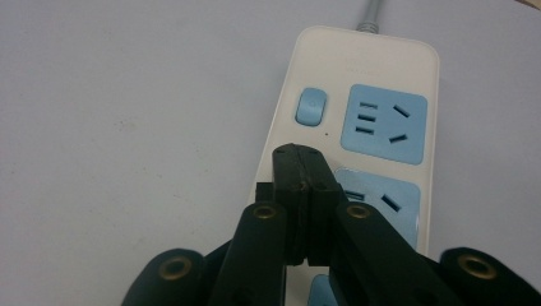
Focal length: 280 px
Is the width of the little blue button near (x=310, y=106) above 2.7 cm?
no

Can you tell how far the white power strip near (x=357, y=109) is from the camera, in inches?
Roughly 4.8 in.

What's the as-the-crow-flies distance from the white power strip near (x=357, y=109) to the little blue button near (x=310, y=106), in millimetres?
It's about 21 mm.

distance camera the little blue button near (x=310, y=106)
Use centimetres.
Approximately 12.4 cm.

